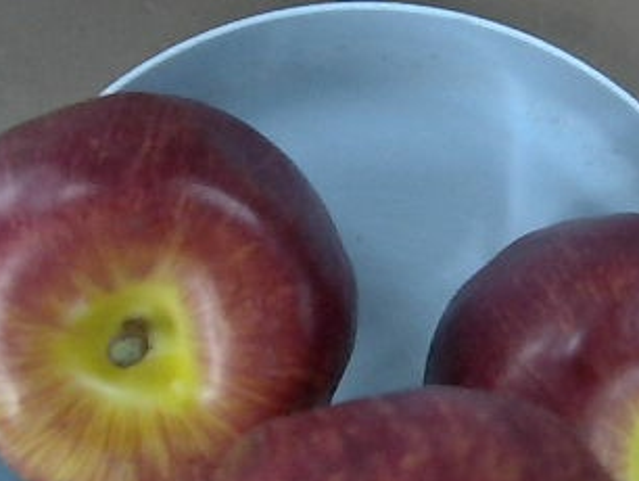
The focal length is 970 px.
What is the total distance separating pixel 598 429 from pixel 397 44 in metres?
0.092

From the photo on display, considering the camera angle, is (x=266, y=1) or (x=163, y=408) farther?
(x=266, y=1)

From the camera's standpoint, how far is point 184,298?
0.527ft

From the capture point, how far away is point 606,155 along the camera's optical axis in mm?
215

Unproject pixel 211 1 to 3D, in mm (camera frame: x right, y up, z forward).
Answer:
(-24, 54, 220)

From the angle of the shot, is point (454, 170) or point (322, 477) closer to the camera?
point (322, 477)

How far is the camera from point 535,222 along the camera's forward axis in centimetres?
22.2

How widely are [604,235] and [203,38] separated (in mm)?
91

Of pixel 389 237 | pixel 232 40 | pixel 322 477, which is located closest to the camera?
pixel 322 477

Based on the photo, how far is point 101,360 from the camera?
16.2cm

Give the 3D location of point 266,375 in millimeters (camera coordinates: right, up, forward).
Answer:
(-9, -23, 164)

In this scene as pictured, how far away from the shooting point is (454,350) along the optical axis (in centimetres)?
18.5

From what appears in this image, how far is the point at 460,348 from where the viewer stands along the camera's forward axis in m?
0.183

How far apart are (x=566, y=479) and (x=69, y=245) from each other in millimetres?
86

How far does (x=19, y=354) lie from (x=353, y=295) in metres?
0.059

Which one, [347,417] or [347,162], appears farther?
[347,162]

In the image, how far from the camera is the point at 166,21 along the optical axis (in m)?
0.221

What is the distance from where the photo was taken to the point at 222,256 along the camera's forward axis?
0.524ft

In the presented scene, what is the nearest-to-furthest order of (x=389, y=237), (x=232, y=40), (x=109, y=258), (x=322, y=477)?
(x=322, y=477)
(x=109, y=258)
(x=232, y=40)
(x=389, y=237)

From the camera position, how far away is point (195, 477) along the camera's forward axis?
16.7 cm

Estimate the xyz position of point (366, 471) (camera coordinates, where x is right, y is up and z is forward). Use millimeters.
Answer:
(6, -28, 119)

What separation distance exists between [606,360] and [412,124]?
0.254 ft

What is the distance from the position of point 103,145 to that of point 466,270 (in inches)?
3.77
